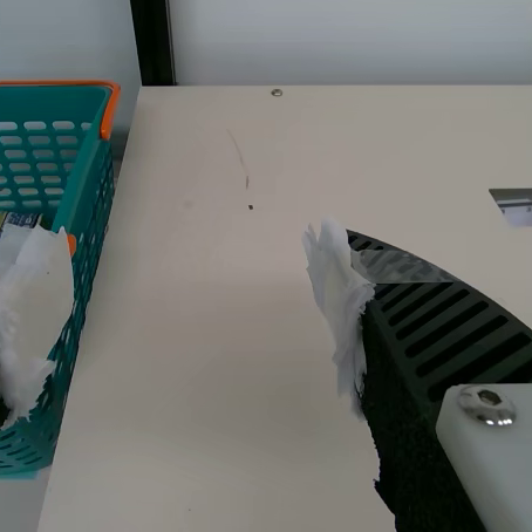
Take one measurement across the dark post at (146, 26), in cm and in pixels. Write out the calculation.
Real size ≈ 4.2 cm
Edges: (134, 28), (169, 25)
Size in pixels = √((169 − 134)² + (28 − 25)²) = 35 px
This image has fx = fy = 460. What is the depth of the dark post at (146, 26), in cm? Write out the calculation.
Depth = focal length × real size / size in pixels = 460 × 4.2 / 35 = 55.2 cm
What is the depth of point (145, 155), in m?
0.481
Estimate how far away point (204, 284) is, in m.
0.369
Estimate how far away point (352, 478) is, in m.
0.273
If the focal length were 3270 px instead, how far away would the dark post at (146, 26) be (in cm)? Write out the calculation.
Depth = focal length × real size / size in pixels = 3270 × 4.2 / 35 = 392.4 cm
